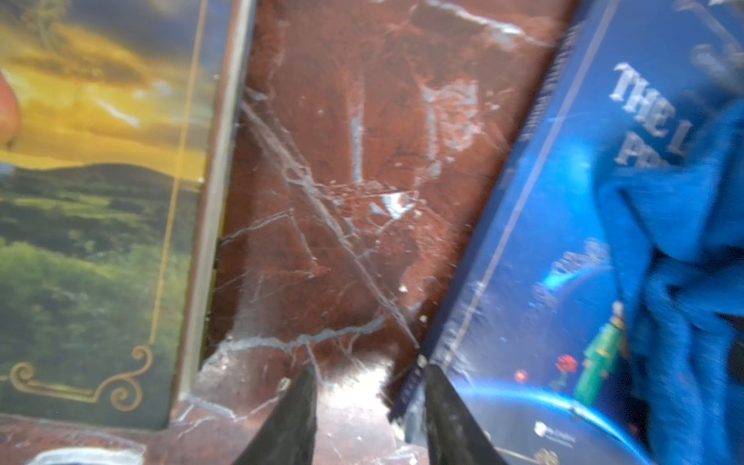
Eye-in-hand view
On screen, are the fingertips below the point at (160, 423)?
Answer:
no
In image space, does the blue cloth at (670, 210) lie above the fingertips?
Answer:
yes
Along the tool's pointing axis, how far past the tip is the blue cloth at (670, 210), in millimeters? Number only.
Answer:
30
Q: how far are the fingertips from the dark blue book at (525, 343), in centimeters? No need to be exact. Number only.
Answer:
7
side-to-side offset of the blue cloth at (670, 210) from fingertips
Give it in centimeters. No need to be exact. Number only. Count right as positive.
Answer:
12
